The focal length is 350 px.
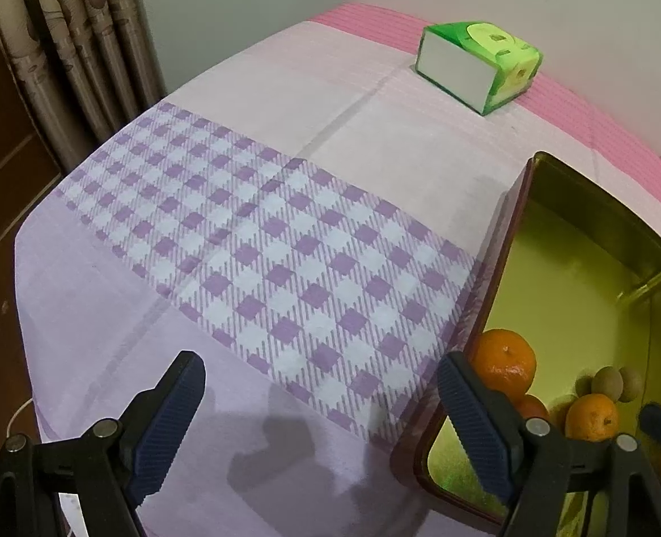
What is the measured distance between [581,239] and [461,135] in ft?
0.467

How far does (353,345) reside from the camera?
0.190 m

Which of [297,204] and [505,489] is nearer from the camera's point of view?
[505,489]

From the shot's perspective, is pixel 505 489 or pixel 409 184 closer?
pixel 505 489

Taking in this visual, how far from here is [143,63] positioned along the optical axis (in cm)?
81.6

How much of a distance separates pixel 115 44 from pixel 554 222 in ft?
3.577

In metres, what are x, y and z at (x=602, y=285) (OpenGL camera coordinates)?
(0.221, -0.015, -0.220)

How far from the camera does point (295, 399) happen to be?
17.3 cm

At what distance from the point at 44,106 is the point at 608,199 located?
1.123 metres

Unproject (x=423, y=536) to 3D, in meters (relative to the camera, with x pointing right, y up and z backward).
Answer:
(0.050, -0.141, -0.139)

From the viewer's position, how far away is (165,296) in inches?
7.70

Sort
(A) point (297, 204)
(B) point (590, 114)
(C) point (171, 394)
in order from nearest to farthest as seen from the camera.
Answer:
1. (C) point (171, 394)
2. (A) point (297, 204)
3. (B) point (590, 114)

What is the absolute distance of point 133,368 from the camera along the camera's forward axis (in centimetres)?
17.2

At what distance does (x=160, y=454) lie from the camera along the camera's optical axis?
0.071 metres

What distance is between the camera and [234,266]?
0.208 metres

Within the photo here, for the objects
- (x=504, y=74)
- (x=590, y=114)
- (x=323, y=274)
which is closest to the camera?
(x=323, y=274)

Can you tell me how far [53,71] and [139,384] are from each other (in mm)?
946

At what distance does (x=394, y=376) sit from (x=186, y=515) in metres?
0.137

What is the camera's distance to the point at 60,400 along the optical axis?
0.156 meters

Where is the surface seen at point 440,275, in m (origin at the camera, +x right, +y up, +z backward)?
(0.070, -0.004, -0.215)

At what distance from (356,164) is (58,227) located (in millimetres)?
244

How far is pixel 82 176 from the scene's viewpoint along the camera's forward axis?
24.0cm

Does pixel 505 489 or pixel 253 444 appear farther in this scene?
pixel 253 444
